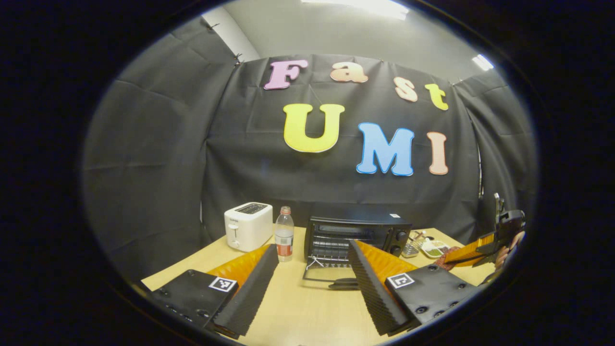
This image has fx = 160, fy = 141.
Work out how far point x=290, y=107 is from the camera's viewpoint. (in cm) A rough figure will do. Around 85 cm
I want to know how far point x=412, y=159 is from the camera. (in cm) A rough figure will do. Around 78 cm
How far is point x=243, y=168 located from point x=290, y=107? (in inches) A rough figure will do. Around 20 in
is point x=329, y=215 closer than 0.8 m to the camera Yes
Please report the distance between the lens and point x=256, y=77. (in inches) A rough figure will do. Around 35 in
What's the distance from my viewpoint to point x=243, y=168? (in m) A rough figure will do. Around 0.86 m
